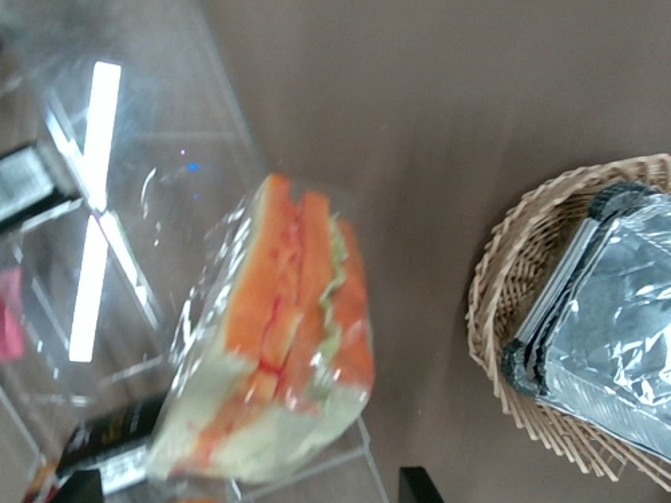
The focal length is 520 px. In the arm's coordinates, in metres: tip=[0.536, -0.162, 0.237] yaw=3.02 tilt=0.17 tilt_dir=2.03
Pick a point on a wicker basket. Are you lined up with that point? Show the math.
Wicker basket: pixel (539, 209)
Where the gripper would land: (254, 447)
Error right in the image ≈ 0.200 m
Error up in the image ≈ 0.053 m
Image right, in the arm's axes = (cos(yaw), sin(yaw)) = (cos(3.02), sin(3.02)) = (-0.993, 0.121)
Image up, in the arm's axes = (-sin(yaw), cos(yaw)) = (-0.121, -0.993)
Move = error right * image right + error up * image up = 0.200 * (-0.993, 0.121) + 0.053 * (-0.121, -0.993) = (-0.205, -0.028) m
New position = tip + move = (0.536, -0.162) + (-0.205, -0.028) = (0.331, -0.190) m
Distance to move = sqrt((-0.205)^2 + (-0.028)^2) = 0.207 m
Lined up (within 0.02 m)? 0.207 >= 0.02, so no
